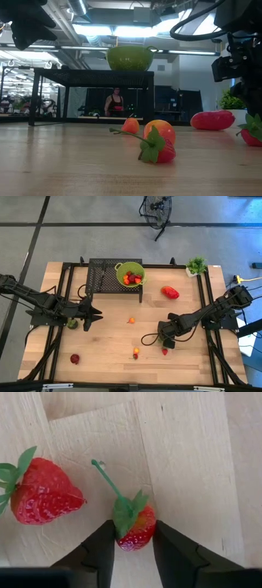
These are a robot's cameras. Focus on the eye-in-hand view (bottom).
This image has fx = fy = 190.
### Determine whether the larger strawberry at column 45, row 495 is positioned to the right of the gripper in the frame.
no

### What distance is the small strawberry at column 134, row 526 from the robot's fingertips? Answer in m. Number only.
0.017

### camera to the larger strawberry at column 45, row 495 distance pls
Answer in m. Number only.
0.081

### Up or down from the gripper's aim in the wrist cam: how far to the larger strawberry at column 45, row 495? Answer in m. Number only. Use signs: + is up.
0.028

